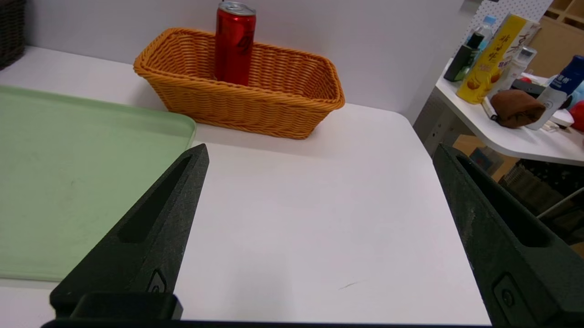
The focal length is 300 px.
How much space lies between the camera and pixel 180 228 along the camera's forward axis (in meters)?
0.090

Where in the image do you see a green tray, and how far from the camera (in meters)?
(64, 182), 0.321 meters

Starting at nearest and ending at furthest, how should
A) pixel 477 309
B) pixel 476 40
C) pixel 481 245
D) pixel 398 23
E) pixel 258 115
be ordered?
1. pixel 481 245
2. pixel 477 309
3. pixel 258 115
4. pixel 398 23
5. pixel 476 40

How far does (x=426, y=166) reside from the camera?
495 mm

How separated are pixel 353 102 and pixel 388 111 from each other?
0.078m

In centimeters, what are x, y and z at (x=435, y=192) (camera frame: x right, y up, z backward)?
(21.2, -4.0, -44.5)

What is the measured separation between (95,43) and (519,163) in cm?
156.8

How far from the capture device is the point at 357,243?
34.4 centimetres

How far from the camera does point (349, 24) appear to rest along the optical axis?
52.1 cm

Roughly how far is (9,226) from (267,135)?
0.314 meters

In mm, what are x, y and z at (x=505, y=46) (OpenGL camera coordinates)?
(478, 273, -665)

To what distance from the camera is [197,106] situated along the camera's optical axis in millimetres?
426

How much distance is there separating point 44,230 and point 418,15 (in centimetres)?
60.7

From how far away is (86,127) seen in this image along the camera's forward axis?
393mm

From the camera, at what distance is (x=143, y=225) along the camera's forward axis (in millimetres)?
81

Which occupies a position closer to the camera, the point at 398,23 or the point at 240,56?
the point at 240,56

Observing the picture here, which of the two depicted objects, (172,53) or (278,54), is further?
(278,54)

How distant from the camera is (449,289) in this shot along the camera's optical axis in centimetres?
32.0

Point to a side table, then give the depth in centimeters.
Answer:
(502, 141), 62.8 centimeters

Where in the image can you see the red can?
[235, 43]
